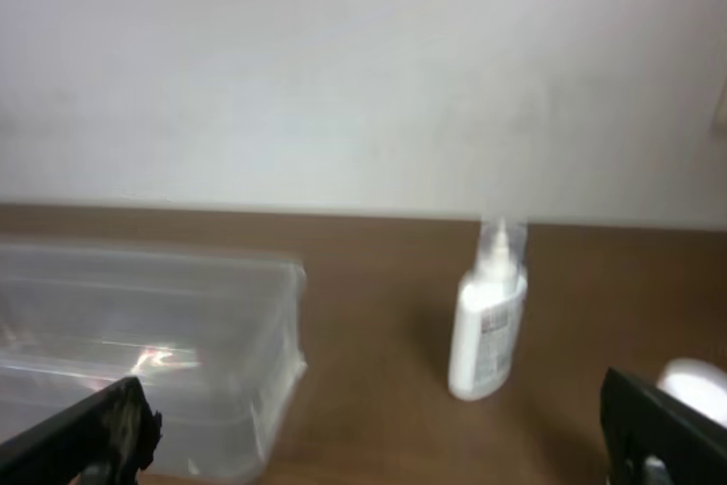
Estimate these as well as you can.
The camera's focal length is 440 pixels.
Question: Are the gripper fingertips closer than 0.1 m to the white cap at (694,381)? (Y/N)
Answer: N

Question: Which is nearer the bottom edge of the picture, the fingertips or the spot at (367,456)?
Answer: the spot at (367,456)

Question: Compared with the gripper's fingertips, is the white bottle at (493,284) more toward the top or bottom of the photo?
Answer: top

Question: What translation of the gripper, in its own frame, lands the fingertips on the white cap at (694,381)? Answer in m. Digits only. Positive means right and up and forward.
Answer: [0.160, -0.075, 0.089]

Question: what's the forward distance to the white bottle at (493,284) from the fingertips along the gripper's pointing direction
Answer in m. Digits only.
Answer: 0.187

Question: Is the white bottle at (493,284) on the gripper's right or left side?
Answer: right

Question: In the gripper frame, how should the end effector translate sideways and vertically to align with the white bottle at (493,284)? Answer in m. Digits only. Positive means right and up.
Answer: [0.092, -0.079]

